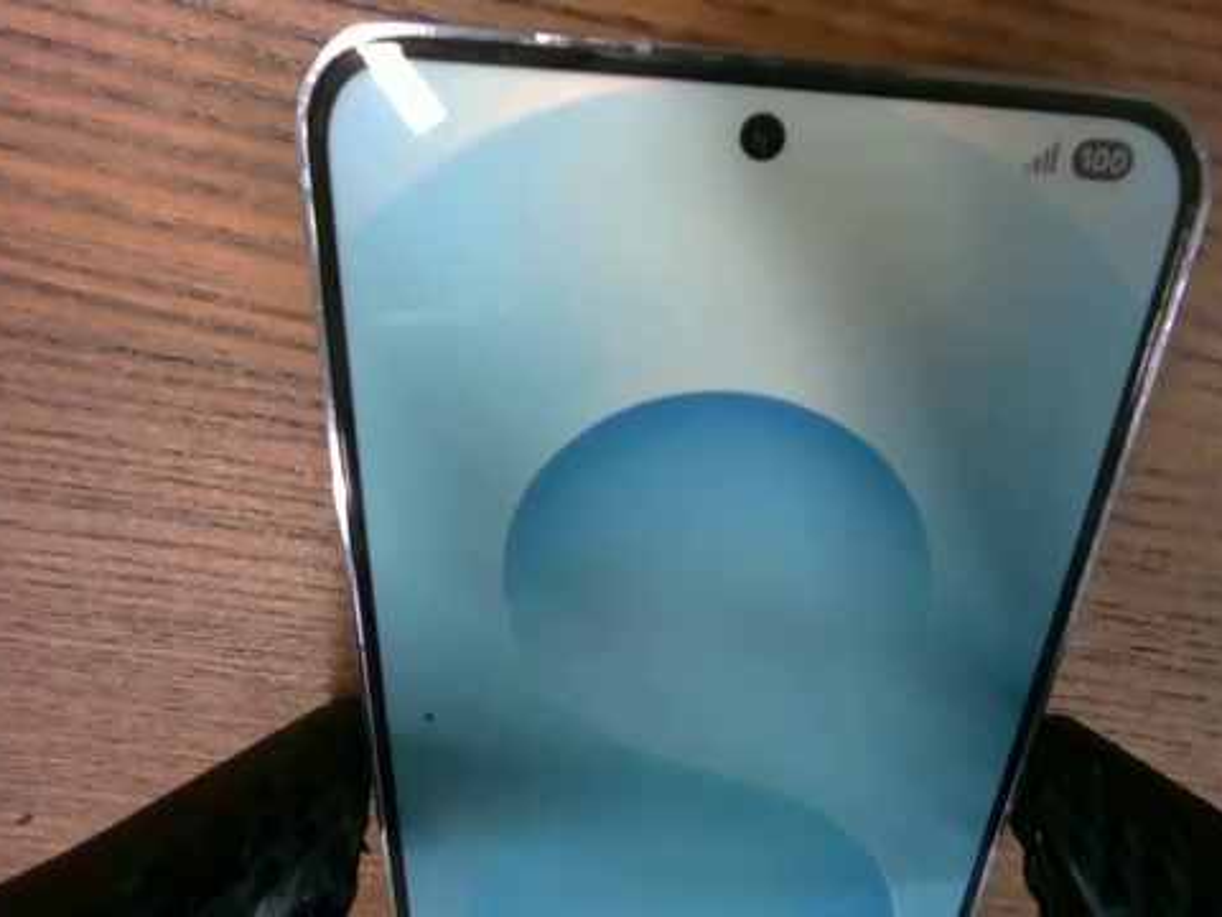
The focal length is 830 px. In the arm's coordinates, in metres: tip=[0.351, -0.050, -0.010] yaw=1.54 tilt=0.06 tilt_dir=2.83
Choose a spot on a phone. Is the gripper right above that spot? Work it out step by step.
Phone: at (749, 296)
Going straight down, the gripper lands at: (696, 753)
Gap right in the picture ~ 0.004 m
Gap up in the picture ~ 0.054 m
Picture right, in the arm's axes = (cos(yaw), sin(yaw)) = (cos(1.54), sin(1.54)) = (0.031, 1.000)
Picture up, in the arm's axes = (-sin(yaw), cos(yaw)) = (-1.000, 0.031)
Move = gap right * picture right + gap up * picture up = 0.004 * (0.031, 1.000) + 0.054 * (-1.000, 0.031) = (-0.054, 0.006) m
New position = tip + move = (0.351, -0.050) + (-0.054, 0.006) = (0.297, -0.044) m
Distance to move = sqrt((-0.054)**2 + 0.006**2) = 0.054 m
Lined up (within 0.02 m)? 0.054 >= 0.02, so no
